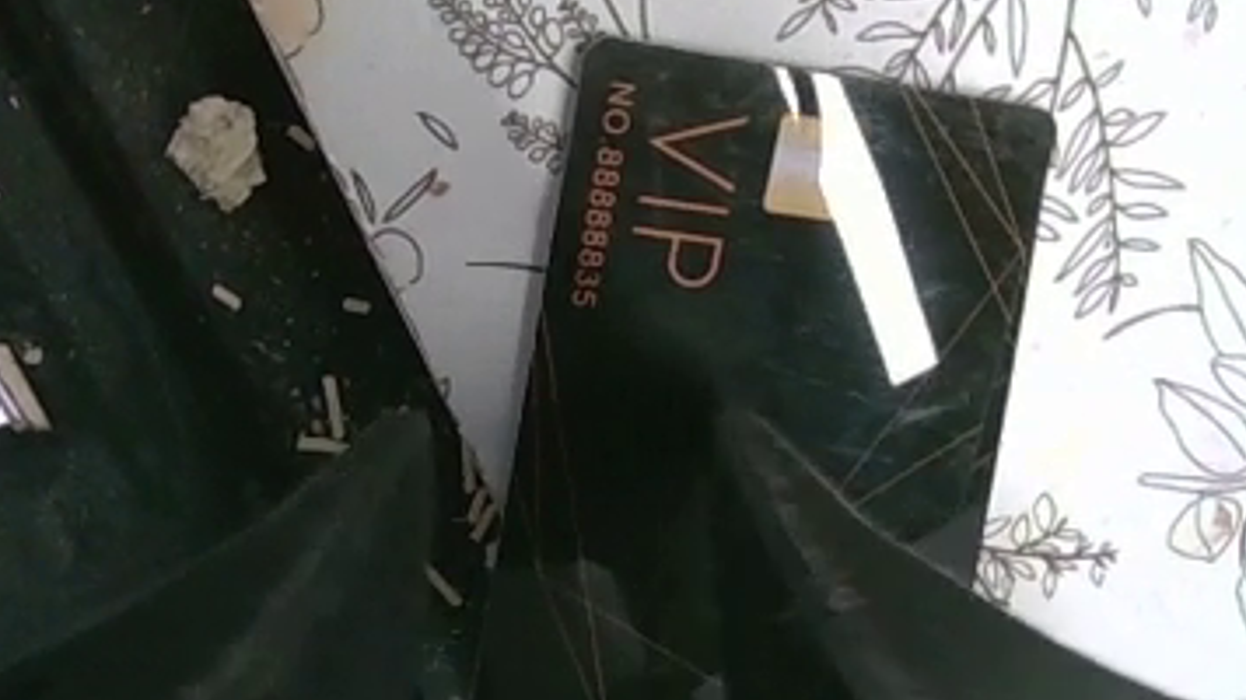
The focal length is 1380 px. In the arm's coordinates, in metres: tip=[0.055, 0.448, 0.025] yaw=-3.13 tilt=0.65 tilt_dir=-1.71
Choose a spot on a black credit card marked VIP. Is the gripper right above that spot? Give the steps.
Black credit card marked VIP: pixel (806, 285)
Going straight down, the gripper lands at: (560, 430)
Offset right in the picture ~ 0.027 m
Offset up in the picture ~ 0.017 m
Picture right, in the arm's axes = (cos(yaw), sin(yaw)) = (cos(-3.13), sin(-3.13)) = (-1.000, -0.012)
Picture up, in the arm's axes = (-sin(yaw), cos(yaw)) = (0.012, -1.000)
Move = offset right * picture right + offset up * picture up = 0.027 * (-1.000, -0.012) + 0.017 * (0.012, -1.000) = (-0.027, -0.017) m
Target = tip + move = (0.055, 0.448) + (-0.027, -0.017) = (0.028, 0.431) m
Distance to move = sqrt((-0.027)**2 + (-0.017)**2) = 0.032 m
Lined up (within 0.02 m)? 0.032 >= 0.02, so no
